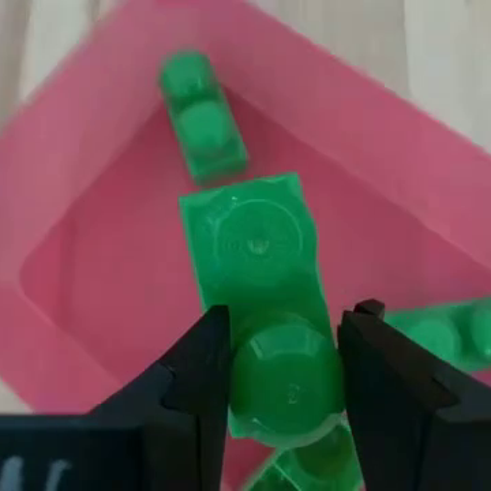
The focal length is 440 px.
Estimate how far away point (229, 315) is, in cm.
10.0
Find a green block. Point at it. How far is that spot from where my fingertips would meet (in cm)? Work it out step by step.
Where the fingertips would meet: at (276, 323), depth ≈ 10.9 cm
Green block: at (202, 120), depth ≈ 21.0 cm
Forward = object depth - fingertip depth = 21.0 - 10.9 = 10.1 cm
Right of the fingertips ≈ -2.6 cm
Down from the fingertips ≈ -7.9 cm
Distance = √(forward² + right² + down²) = √(10.1² + (-2.6)² + (-7.9)²) = 13.1 cm
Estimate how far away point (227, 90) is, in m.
0.26
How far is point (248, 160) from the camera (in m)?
0.24
